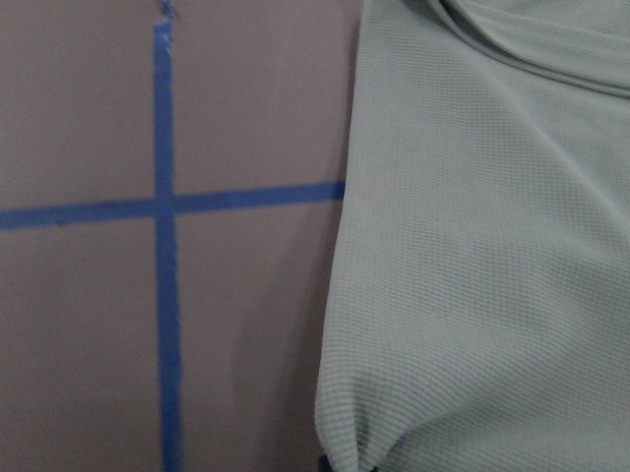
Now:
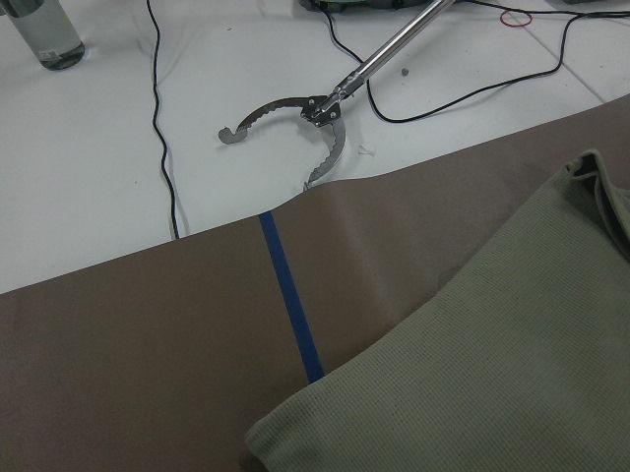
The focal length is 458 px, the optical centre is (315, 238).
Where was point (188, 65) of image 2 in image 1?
out of view
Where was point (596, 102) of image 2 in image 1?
out of view
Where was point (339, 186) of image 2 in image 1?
out of view
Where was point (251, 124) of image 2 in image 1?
out of view
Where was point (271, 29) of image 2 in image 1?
out of view
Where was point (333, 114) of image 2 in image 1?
out of view
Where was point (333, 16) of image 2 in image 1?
out of view
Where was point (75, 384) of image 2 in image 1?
out of view
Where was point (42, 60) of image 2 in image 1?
out of view
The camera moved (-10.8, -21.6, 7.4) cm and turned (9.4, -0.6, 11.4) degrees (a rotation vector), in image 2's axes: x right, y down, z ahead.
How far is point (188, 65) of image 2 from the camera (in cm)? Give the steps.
Match in image 1: out of view, so can't triangulate
Depth by eye: about 65.3 cm
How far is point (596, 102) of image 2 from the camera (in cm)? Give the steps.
Match in image 1: out of view, so can't triangulate
Depth by eye: about 52.7 cm
